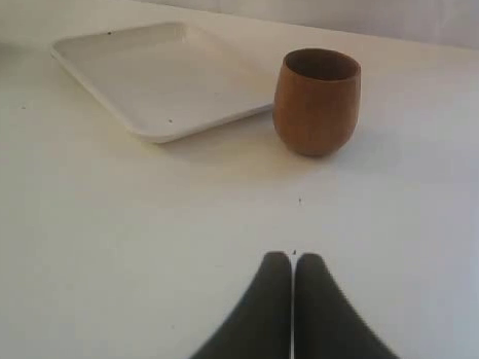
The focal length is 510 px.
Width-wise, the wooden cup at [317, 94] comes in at 7 cm.
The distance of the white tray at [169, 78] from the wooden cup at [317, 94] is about 21 cm.
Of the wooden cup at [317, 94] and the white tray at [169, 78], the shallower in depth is the wooden cup.
